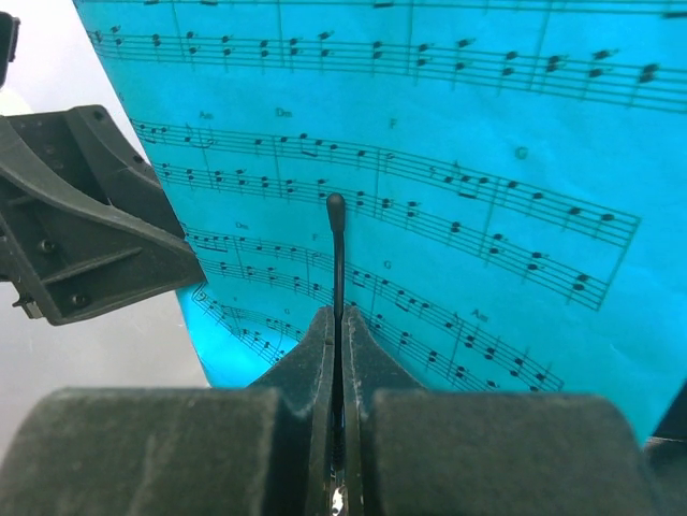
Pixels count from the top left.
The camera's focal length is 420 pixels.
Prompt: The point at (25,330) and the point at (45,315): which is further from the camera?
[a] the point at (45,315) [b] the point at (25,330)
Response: [b]

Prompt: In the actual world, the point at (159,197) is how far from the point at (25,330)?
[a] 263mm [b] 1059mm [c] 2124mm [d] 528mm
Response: [d]

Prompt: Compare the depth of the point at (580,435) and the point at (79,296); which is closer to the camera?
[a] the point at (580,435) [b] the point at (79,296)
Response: [a]

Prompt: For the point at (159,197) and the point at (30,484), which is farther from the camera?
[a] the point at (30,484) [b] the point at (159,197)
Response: [b]

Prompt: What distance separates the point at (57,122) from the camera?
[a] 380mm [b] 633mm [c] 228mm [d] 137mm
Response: [c]

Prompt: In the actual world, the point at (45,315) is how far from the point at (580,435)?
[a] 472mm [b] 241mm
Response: [b]

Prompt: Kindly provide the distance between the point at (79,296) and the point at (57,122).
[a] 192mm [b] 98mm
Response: [b]

